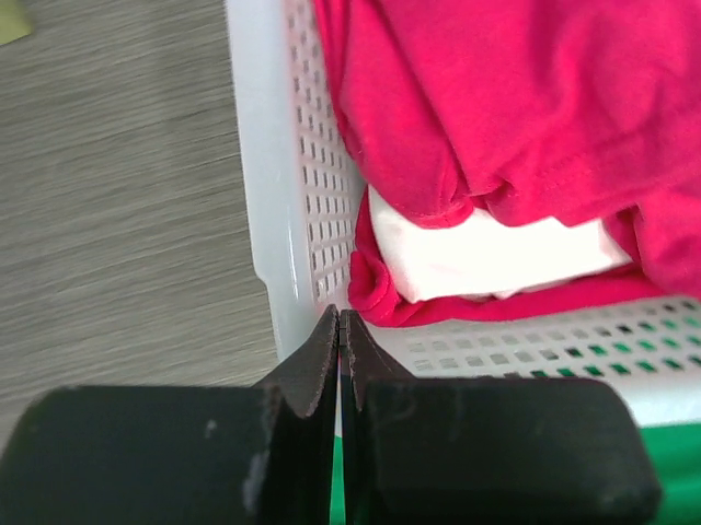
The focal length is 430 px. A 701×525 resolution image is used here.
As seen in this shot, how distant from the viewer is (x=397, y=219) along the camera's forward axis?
19.2 centimetres

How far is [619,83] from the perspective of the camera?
0.459ft

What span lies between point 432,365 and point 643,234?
10.4 centimetres

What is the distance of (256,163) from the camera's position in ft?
0.444

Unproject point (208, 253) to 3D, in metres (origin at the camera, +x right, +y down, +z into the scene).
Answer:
(-0.080, -0.007, 0.240)

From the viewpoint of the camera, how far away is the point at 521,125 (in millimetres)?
149

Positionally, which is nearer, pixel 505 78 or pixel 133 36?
pixel 505 78

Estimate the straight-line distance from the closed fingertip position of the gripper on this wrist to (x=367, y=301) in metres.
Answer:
0.048

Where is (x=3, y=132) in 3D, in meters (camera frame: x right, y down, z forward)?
(-0.187, -0.071, 0.229)

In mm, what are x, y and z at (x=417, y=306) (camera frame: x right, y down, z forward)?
(32, 20, 206)

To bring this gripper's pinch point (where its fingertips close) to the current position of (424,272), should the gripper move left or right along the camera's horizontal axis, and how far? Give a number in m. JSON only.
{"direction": "right", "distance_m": 0.037}

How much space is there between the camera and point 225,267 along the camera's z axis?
0.791 ft

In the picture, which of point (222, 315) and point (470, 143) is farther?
point (222, 315)

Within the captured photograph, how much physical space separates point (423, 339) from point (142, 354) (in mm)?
160

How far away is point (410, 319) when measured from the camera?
208 millimetres

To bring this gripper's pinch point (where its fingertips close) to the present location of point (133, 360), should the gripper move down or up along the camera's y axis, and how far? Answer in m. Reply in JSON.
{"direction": "down", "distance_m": 0.036}

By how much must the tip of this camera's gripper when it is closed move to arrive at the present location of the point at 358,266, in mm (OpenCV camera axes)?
(7, -18, 57)

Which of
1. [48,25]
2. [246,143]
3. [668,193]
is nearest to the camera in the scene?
[246,143]

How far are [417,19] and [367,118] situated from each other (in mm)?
37

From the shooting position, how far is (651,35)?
0.434 ft

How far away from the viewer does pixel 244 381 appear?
24.8 centimetres

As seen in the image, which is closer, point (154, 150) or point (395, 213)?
point (395, 213)

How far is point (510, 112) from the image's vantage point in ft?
0.487

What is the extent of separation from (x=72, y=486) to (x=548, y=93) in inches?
6.36

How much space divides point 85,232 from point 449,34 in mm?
211

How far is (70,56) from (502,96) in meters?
0.223

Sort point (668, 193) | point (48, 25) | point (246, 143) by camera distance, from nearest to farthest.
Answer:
point (246, 143) < point (668, 193) < point (48, 25)
